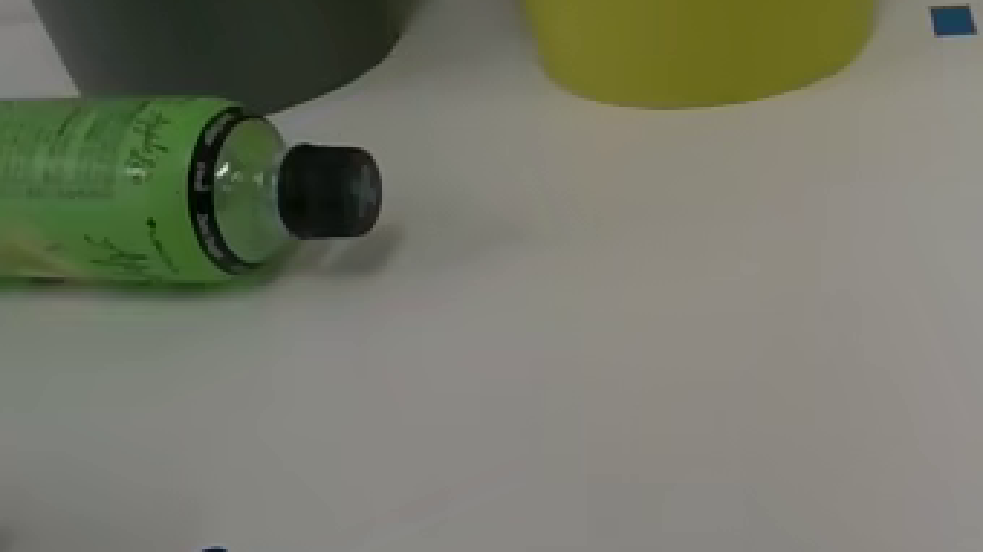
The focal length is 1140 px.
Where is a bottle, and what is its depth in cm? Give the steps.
Location: (122, 192)
Endpoints: (176, 99), (176, 284)
Span in pixels = 284 − 99 = 185 px
Actual span ≈ 6.2 cm
Depth = focal length × actual span / span in pixels = 1140 × 6.2 / 185 = 38.2 cm
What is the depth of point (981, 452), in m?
0.287
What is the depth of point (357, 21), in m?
0.540
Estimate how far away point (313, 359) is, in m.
0.350
